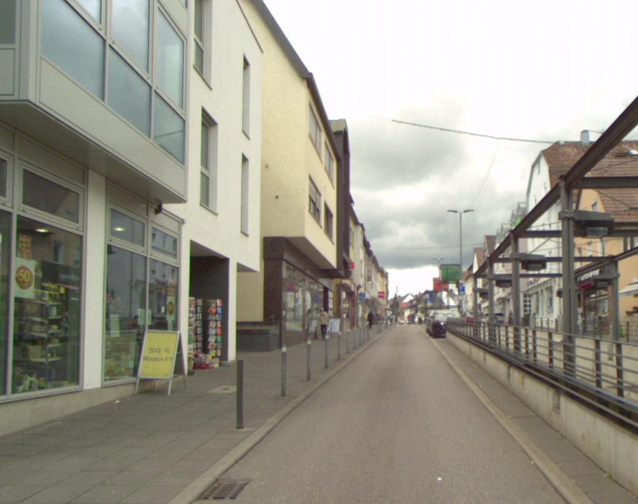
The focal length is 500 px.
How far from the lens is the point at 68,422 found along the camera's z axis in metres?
7.50

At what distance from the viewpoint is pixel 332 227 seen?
27.9 meters

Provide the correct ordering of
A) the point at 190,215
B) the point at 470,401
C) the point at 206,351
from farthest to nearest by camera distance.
1. the point at 206,351
2. the point at 190,215
3. the point at 470,401

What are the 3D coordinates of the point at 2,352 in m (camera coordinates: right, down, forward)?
(-3.71, 1.25, 6.49)

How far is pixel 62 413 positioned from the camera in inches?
292

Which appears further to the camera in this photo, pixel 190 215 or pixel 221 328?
pixel 221 328

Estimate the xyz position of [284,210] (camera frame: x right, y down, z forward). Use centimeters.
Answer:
(-117, -153, 2036)

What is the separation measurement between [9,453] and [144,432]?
58.4 inches

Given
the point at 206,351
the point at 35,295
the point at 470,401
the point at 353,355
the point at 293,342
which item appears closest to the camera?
the point at 35,295

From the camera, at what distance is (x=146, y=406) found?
8.74 metres

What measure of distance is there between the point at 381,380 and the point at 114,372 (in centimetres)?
576

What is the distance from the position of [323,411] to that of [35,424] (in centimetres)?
399

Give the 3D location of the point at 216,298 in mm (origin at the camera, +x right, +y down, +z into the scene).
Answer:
(-2704, 1342, 14266)

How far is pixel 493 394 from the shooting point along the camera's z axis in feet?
27.1

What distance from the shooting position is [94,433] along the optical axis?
7.00 metres

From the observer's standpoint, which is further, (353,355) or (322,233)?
(322,233)

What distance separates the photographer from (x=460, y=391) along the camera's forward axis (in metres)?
8.89

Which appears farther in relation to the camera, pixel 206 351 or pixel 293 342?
pixel 293 342

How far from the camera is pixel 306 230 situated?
65.9ft

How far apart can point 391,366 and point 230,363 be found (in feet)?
15.4

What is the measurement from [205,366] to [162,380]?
3840 mm

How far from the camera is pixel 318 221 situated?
23999 mm

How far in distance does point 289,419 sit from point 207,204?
7.29 m
